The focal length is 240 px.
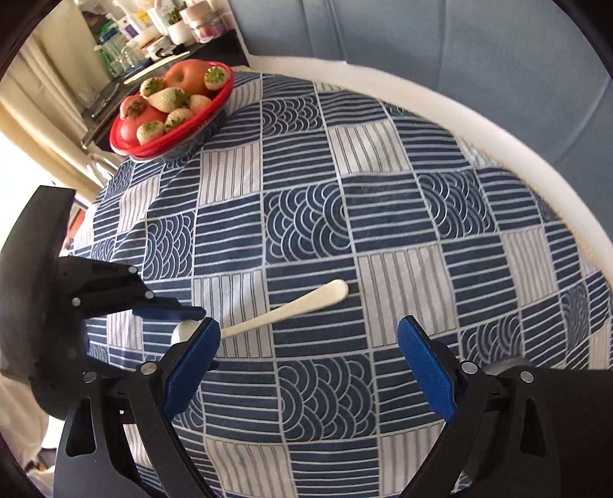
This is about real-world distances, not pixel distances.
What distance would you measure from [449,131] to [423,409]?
288mm

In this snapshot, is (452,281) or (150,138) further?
(150,138)

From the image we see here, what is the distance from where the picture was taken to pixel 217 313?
189 millimetres

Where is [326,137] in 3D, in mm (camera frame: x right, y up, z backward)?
(22, 125, -231)

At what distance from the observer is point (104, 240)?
0.247 m

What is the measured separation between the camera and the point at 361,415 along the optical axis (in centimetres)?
14.6

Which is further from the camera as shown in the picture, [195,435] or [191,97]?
[191,97]

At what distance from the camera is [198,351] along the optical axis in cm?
8.8

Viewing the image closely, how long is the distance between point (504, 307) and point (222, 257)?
0.259 meters

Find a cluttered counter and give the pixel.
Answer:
(153, 34)

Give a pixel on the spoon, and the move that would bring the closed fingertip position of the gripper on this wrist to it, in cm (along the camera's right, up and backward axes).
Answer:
(291, 307), offset (-1.2, -0.5, -5.2)

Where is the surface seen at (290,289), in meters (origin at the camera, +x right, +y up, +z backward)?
(-0.013, -0.028, -0.186)

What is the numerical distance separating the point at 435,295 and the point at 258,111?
28.8 centimetres

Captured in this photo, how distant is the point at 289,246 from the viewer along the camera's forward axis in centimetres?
19.6

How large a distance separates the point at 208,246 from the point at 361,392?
0.185m

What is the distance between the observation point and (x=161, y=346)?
0.187 metres

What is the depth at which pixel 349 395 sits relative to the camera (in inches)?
6.01

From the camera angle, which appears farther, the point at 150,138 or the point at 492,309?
the point at 150,138

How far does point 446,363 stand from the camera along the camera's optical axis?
72mm
